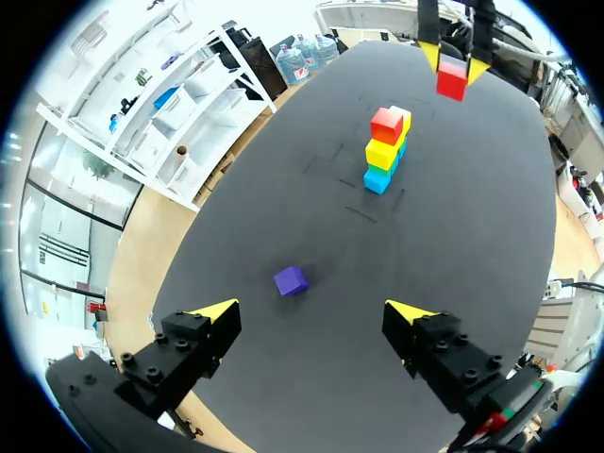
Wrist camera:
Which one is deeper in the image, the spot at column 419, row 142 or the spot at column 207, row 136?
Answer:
spot at column 207, row 136
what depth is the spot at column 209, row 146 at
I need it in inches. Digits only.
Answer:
57.4
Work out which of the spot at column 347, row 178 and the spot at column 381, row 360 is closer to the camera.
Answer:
spot at column 381, row 360
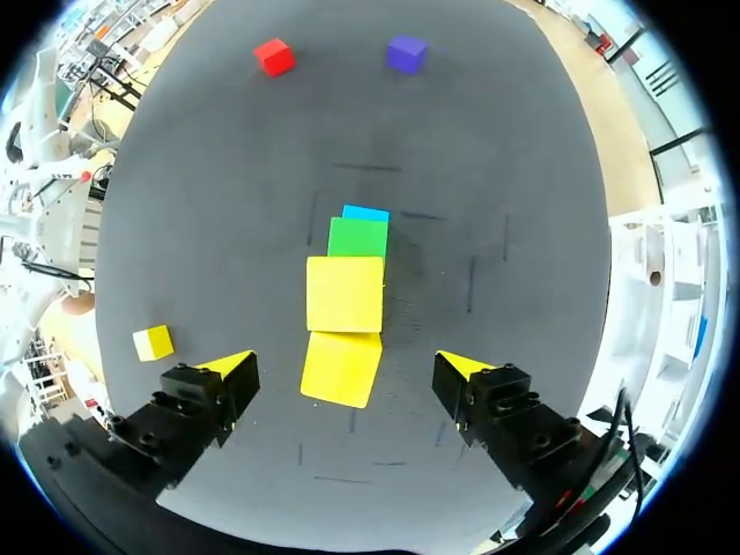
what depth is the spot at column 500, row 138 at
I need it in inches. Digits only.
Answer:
7.1
